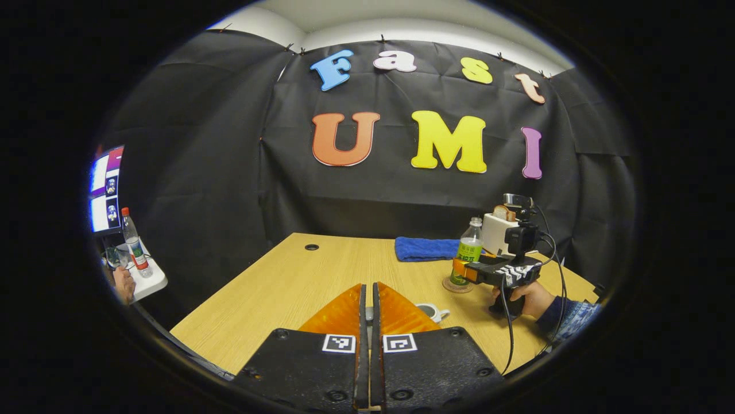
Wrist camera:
- How far is the spot at pixel column 220, row 180 from me, looking through this camera?
- From the lens, the spot at pixel column 220, row 180 is about 55 centimeters away.
- What is the Euclidean distance between the spot at pixel column 488, row 248 and the spot at pixel column 246, row 169?
- Straight-line distance, the spot at pixel column 488, row 248 to the spot at pixel column 246, row 169: 107 centimeters.
- Which has more distance from the camera: the spot at pixel column 344, row 316 or the spot at pixel column 488, row 248?
- For the spot at pixel column 488, row 248 versus the spot at pixel column 344, row 316, the deeper object is the spot at pixel column 488, row 248.
- Estimate depth: the spot at pixel column 390, row 124.
- Looking through the camera, the spot at pixel column 390, row 124 is about 70 centimeters away.
